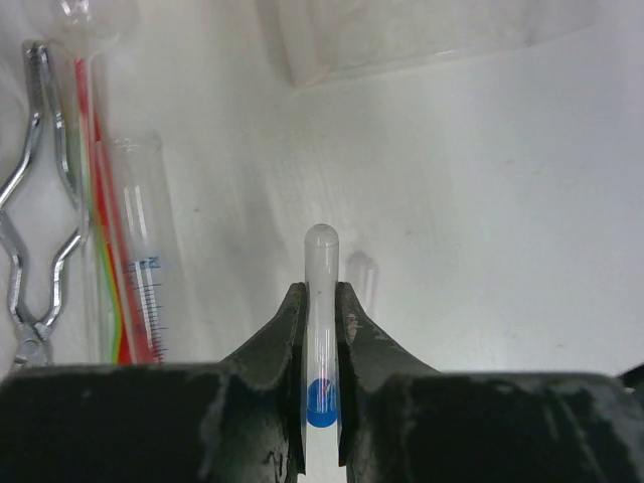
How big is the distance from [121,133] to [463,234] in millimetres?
174

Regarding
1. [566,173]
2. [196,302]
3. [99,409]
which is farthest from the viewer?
[566,173]

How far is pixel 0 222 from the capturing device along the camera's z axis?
0.15 m

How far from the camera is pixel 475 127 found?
20.6 cm

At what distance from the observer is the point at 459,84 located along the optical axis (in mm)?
199

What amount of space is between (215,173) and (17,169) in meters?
0.07

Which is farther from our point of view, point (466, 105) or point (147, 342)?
point (466, 105)

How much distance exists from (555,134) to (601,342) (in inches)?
5.90

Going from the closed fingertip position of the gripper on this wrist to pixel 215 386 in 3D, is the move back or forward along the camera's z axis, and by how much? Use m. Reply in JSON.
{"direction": "back", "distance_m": 0.115}

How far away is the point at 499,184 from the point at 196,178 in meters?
0.16

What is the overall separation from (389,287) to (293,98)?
4.21 inches

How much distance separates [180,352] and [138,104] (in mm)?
111

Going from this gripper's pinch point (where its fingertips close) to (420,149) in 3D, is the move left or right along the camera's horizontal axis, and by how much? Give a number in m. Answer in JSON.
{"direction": "right", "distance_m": 0.049}

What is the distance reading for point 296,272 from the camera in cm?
19.3

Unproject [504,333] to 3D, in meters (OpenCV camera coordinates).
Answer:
(0.108, 0.057, 0.239)

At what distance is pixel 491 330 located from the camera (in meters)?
0.24

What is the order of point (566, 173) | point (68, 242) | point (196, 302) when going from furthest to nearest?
1. point (566, 173)
2. point (196, 302)
3. point (68, 242)

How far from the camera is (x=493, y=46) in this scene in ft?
0.66

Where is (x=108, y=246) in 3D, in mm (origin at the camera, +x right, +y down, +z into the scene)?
(-93, 2, 165)

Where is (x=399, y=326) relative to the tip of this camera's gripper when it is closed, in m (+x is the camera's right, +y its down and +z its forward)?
(0.042, 0.028, 0.067)

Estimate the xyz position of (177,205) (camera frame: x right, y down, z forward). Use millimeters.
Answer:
(-66, -15, 171)

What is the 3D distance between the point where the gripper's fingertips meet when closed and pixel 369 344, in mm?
62

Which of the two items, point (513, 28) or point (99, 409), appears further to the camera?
point (513, 28)

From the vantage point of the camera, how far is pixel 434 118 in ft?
0.65

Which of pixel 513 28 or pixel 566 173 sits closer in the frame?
pixel 513 28

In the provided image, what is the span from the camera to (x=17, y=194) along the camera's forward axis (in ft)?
0.50

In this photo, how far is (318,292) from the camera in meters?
0.15
